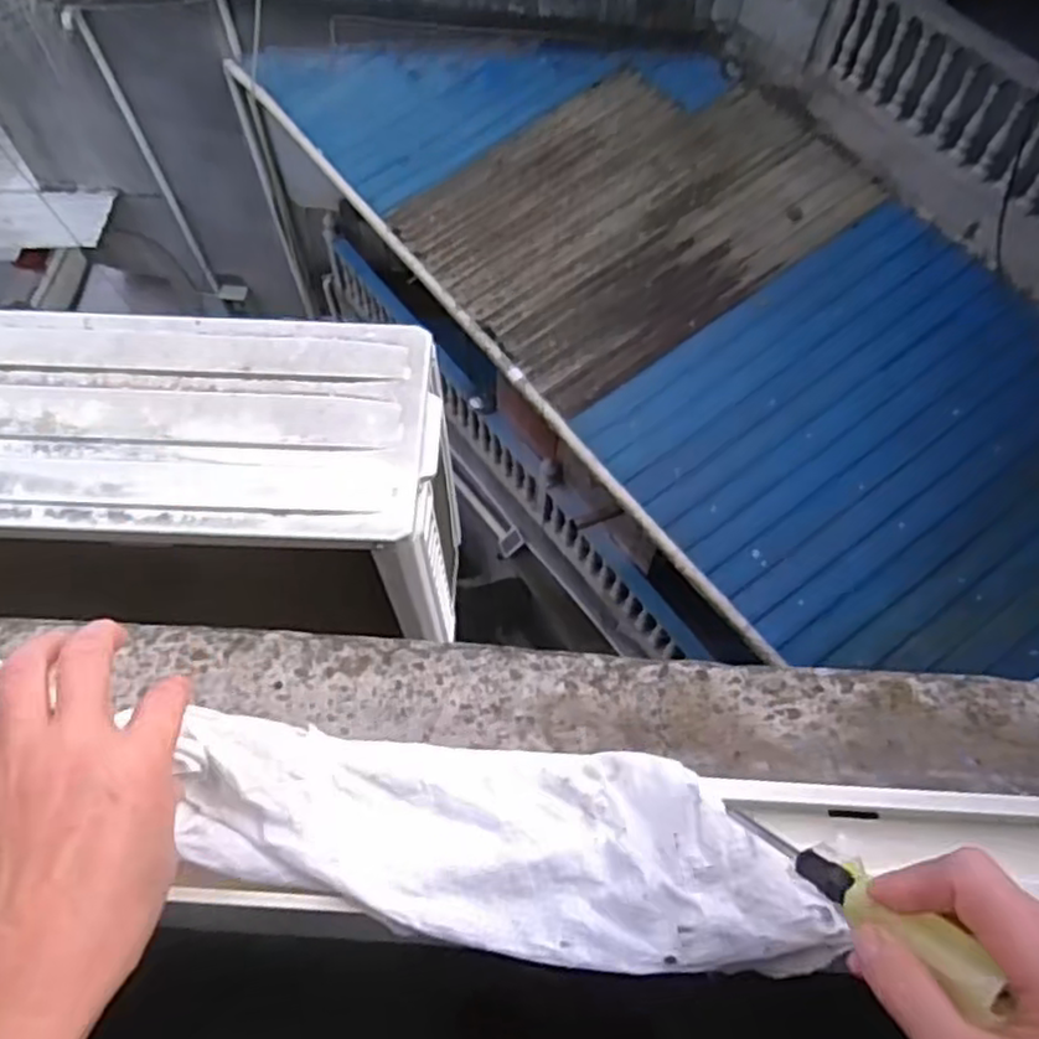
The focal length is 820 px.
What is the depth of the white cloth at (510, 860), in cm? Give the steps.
Edge pixels: (175, 843), (837, 910)
True size ≈ 35.0 cm
Size in the image = √((837 - 175)² + (910 - 843)²) = 665 px
Depth = focal length · true size / size in the image = 820 · 35.0 / 665 = 43.2 cm
